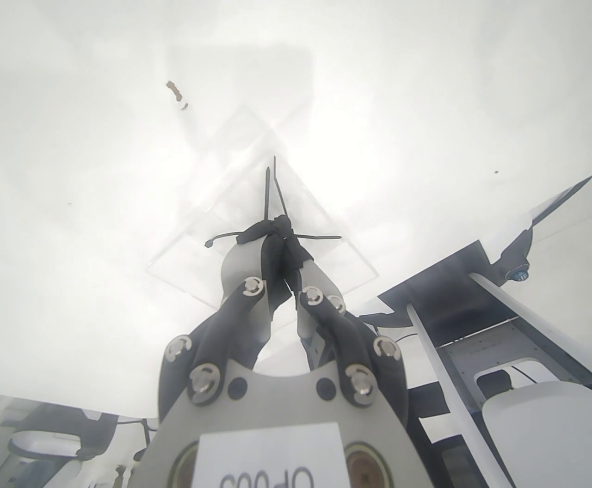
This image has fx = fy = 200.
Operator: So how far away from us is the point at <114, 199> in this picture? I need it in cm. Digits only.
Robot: 13.0
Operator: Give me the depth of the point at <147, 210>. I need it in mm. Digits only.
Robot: 135
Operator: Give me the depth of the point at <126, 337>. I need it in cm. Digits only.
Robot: 21.8
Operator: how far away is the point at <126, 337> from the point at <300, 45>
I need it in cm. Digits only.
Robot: 28.6
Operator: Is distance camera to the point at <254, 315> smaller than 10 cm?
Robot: Yep
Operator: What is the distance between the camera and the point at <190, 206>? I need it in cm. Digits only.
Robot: 13.5
